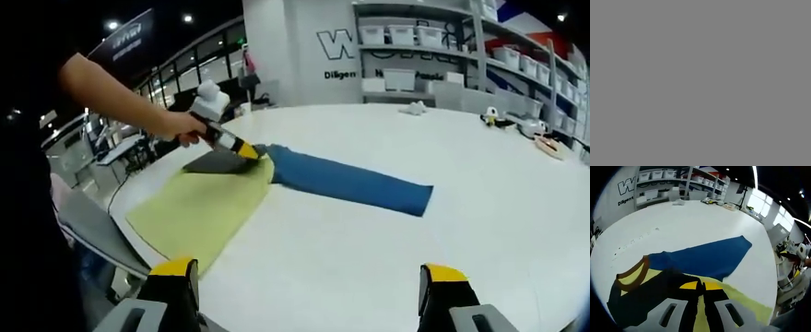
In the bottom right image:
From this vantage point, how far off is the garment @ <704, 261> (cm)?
20.3
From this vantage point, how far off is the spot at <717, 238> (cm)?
30.0
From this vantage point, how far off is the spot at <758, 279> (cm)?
18.6
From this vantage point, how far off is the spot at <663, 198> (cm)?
137.4
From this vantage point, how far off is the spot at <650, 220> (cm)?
32.7
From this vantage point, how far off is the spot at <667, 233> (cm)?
26.7
